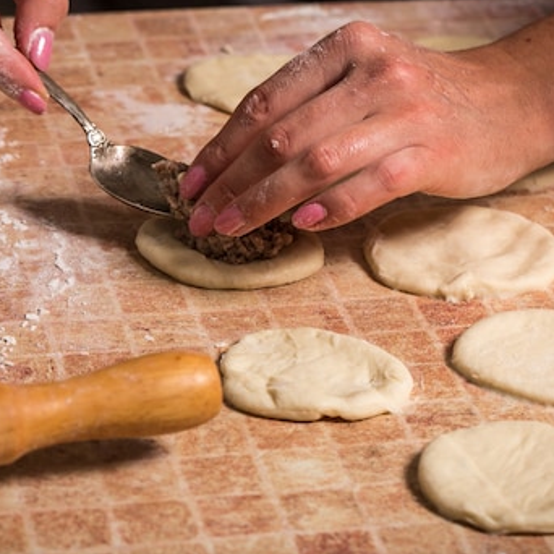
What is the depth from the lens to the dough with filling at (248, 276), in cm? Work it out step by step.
Opposite edges: (134, 244), (324, 263)
Physical size parallel to the image plane ≈ 8.2 cm
Apparent size = √((324 - 134)² + (263 - 244)²) = 191 px
Focal length ≈ 2070 px
Distance = focal length · physical size / apparent size = 2070 · 8.2 / 191 = 88.9 cm
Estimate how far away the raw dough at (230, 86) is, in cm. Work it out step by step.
Opposite edges: (182, 86), (292, 55)
Physical size parallel to the image plane ≈ 5.8 cm
Apparent size = √((292 - 182)² + (86 - 55)²) = 114 px
Distance = focal length · physical size / apparent size = 2070 · 5.8 / 114 = 105.3 cm
